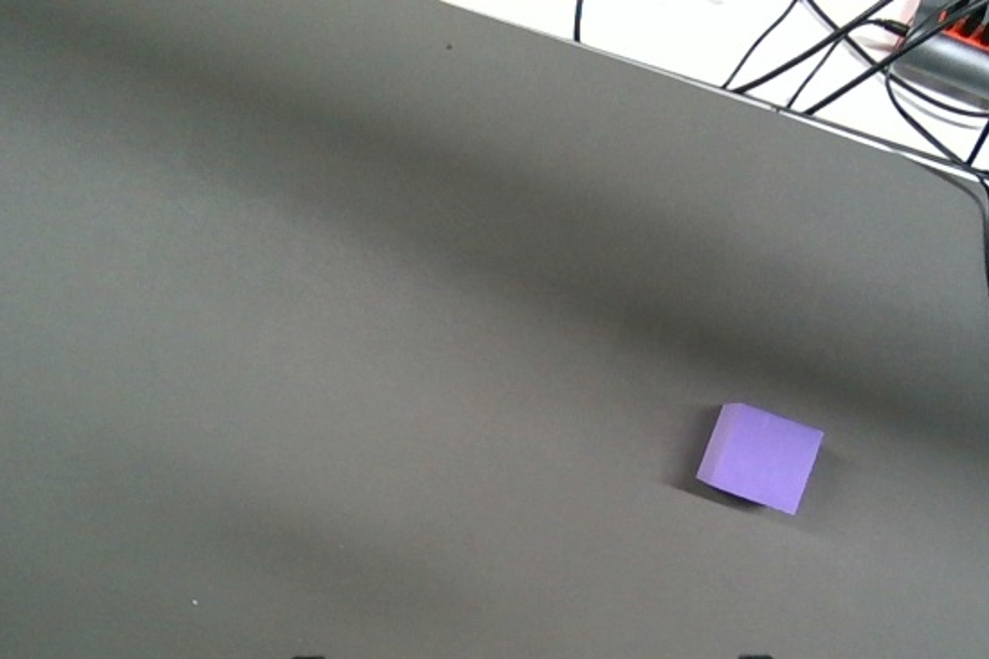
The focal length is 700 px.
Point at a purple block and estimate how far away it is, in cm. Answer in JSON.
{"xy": [759, 460], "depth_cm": 46.9}
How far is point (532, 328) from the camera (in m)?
0.536
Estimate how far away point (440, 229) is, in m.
0.539
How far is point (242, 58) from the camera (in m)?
0.545
